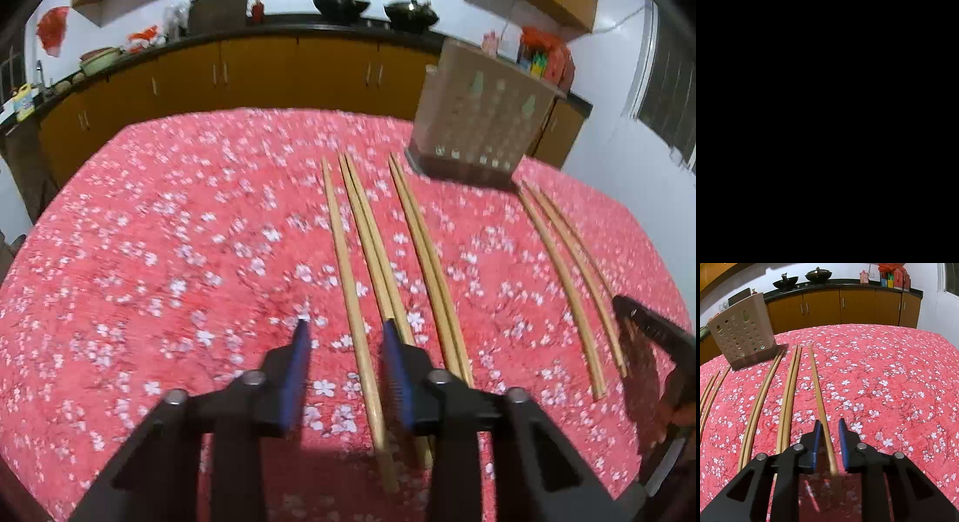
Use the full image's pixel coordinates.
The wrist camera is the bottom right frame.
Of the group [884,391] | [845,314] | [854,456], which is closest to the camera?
[854,456]

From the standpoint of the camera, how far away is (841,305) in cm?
107.2

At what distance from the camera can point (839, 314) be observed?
1.158m

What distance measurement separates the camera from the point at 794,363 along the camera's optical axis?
0.212 meters

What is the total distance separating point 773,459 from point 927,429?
0.163 metres

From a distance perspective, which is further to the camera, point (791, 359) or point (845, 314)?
point (845, 314)

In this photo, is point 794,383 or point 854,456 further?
point 794,383

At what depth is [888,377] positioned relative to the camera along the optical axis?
0.172 metres

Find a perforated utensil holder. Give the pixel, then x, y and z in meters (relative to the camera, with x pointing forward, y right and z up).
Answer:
[742, 338], at (0.186, -0.176, 0.108)

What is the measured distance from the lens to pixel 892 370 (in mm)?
183

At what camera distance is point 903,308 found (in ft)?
3.579

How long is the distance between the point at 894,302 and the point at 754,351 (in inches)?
63.36

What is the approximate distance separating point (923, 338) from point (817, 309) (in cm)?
114.8

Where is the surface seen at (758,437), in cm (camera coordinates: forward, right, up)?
(12.5, -8.7, -5.5)

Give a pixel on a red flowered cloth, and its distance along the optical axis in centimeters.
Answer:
(890,382), 16.5 centimeters

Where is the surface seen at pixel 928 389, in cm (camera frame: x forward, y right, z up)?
(15.0, 15.8, 0.6)

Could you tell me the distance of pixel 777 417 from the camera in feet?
0.467

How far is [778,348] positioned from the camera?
26.6 cm

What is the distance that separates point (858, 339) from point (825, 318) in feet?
3.780
